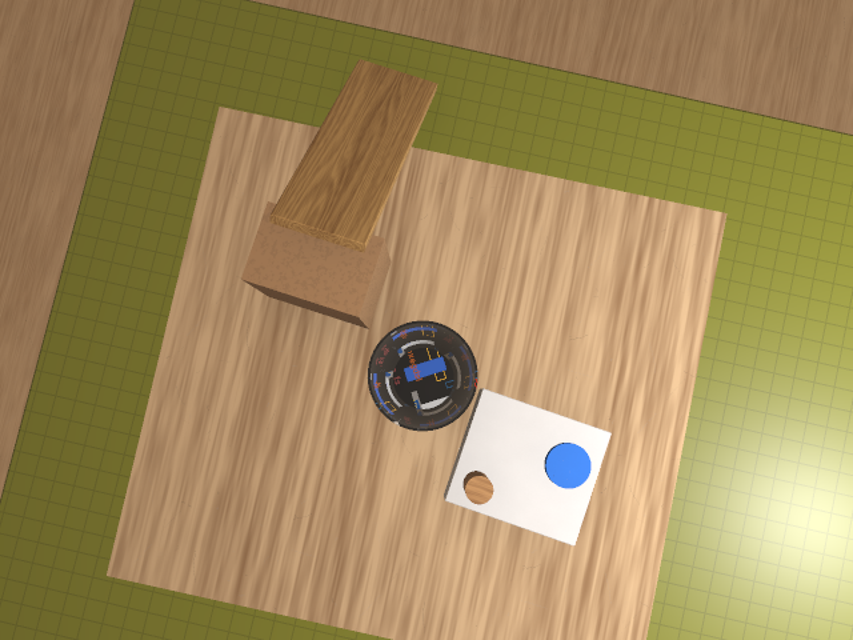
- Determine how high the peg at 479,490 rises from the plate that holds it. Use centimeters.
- 4 centimetres
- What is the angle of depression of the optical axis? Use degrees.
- 85 deg
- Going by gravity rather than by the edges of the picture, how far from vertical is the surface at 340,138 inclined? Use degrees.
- 53 deg
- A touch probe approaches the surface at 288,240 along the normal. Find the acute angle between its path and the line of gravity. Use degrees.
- 0 deg
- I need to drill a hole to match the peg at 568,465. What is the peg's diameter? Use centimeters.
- 3 centimetres
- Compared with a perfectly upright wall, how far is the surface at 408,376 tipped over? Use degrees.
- 90 deg
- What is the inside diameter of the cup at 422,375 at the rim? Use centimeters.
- 7 centimetres
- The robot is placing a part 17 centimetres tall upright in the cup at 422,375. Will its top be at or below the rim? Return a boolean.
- False
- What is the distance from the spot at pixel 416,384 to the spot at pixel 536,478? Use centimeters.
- 11 centimetres
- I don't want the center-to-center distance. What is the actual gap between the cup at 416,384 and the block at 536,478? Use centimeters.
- 1 centimetre
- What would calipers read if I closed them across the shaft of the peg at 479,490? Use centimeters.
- 2 centimetres
